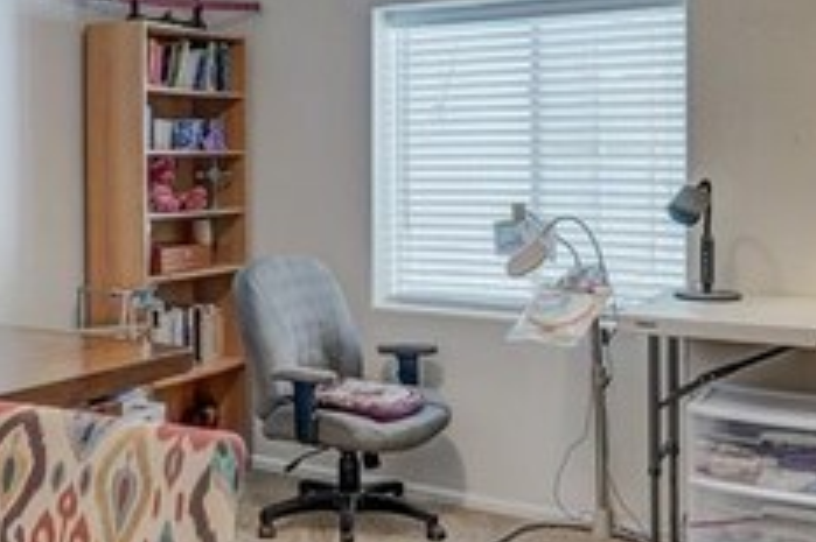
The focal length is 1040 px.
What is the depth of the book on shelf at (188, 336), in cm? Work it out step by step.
Edge pixels: (149, 334), (224, 334)
Real size ≈ 30.7 cm
Size in pixels = 224 - 149 = 75 px
Depth = focal length × real size / size in pixels = 1040 × 30.7 / 75 = 425.7 cm
